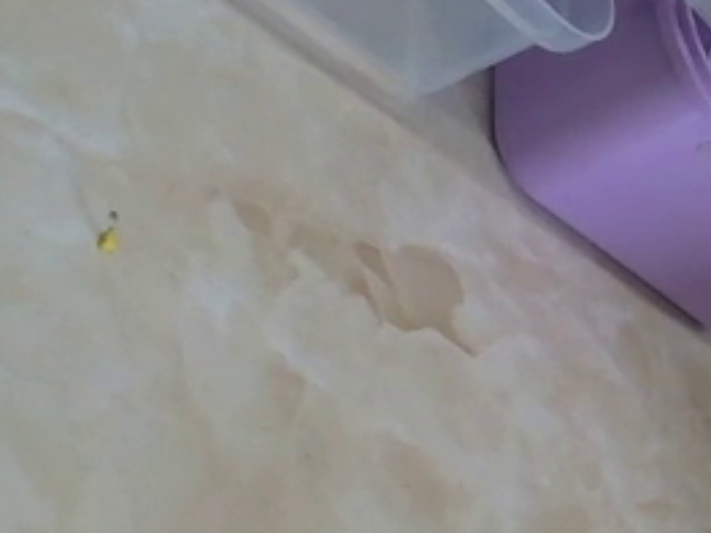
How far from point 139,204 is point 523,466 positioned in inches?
4.84

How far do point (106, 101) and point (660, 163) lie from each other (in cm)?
15.7

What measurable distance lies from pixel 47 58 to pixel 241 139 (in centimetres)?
4.7

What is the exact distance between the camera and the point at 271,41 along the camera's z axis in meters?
0.27

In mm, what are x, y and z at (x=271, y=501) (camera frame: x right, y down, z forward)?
(-16, 47, 212)

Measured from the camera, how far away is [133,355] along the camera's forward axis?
8.01 inches

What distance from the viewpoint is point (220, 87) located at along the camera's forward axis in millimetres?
249

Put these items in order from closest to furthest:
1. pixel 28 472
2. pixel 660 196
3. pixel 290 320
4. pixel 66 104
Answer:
pixel 28 472 < pixel 66 104 < pixel 290 320 < pixel 660 196

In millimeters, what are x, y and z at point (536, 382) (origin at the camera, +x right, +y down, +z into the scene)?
(51, 33, 296)

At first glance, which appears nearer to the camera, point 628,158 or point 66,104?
point 66,104

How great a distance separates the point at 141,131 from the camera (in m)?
0.23

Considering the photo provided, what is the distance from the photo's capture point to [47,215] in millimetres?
202

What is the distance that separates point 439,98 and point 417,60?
0.03m

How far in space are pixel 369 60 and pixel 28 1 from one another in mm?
98

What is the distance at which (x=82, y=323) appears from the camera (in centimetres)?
19.8

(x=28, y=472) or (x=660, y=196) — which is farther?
(x=660, y=196)

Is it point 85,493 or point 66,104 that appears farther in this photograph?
point 66,104

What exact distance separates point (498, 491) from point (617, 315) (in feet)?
0.34

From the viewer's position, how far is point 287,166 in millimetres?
255

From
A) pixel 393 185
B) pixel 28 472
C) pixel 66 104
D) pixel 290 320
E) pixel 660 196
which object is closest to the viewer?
pixel 28 472

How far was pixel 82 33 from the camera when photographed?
226 millimetres

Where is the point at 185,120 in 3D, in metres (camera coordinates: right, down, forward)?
(-0.035, -0.030, 0.237)

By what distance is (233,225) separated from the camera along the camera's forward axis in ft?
0.77
